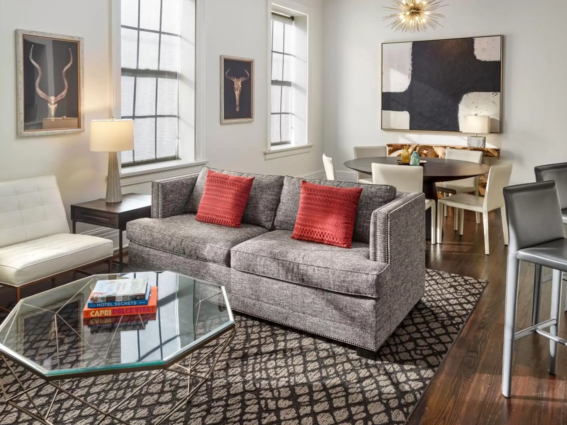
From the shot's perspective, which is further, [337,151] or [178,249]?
[337,151]

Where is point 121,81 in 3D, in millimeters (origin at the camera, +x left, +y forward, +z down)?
(1486, 4662, -1201)

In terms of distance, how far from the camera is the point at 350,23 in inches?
294

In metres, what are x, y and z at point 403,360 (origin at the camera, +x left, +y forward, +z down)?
(-0.63, 2.74, 0.78)

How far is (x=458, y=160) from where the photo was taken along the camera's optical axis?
5894 millimetres

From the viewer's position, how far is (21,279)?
2970mm

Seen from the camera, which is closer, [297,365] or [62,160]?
[297,365]

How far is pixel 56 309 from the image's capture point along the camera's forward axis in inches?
90.8

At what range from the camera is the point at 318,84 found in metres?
7.71

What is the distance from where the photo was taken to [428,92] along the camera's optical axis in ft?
22.7

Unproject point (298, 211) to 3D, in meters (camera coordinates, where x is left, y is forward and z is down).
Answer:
(-0.10, 3.43, 0.00)

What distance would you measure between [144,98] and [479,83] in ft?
13.8

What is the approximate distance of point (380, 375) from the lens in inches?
101

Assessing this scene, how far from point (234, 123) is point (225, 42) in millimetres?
904

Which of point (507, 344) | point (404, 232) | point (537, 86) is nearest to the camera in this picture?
point (507, 344)

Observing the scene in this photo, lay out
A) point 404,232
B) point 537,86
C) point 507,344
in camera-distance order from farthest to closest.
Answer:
point 537,86 → point 404,232 → point 507,344

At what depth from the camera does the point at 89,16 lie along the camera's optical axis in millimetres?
4110

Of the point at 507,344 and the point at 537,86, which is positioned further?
the point at 537,86

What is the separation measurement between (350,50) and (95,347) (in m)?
6.52

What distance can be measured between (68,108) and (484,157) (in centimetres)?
498

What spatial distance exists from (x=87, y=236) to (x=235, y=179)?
112 centimetres

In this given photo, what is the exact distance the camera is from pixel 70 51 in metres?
3.98

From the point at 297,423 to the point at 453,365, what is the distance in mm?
961
